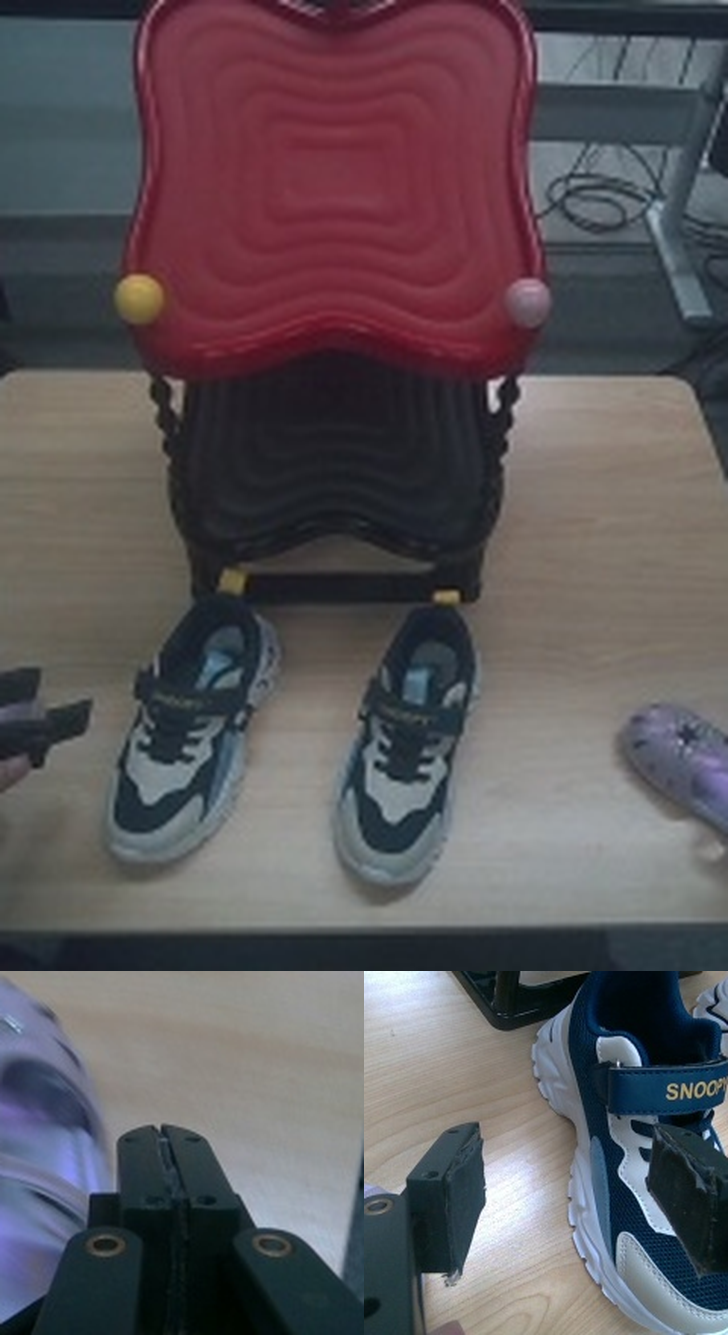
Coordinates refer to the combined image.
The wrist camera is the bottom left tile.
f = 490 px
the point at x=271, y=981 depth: 20.8 centimeters
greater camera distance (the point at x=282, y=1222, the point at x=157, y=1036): The point at x=157, y=1036
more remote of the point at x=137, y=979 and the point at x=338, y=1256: The point at x=137, y=979
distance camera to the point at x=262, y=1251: 7.3 centimeters
